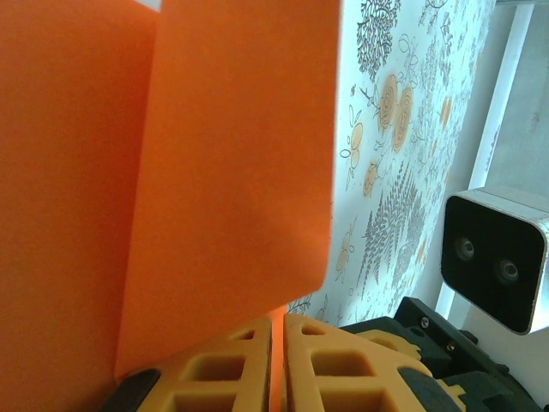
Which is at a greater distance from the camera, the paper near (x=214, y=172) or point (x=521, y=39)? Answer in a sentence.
Depth comparison of the paper near (x=214, y=172) and point (x=521, y=39): the farther is point (x=521, y=39).
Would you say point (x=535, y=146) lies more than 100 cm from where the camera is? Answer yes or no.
no
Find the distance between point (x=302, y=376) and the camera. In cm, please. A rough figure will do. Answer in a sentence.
Measured from the camera, point (x=302, y=376) is 6 cm away.
